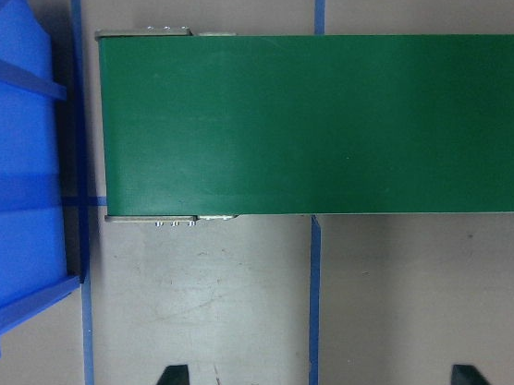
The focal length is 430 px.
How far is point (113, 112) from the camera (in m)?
0.364
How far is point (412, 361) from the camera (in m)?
0.461
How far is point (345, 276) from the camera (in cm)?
45.1
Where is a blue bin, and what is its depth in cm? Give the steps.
Location: (30, 280)
Endpoints: (35, 19), (35, 314)
Size in pixels = 314 − 19 = 295 px
True size ≈ 26.5 cm
Distance from the camera = focal length × true size ÷ size in pixels = 430 × 26.5 ÷ 295 = 38.6 cm
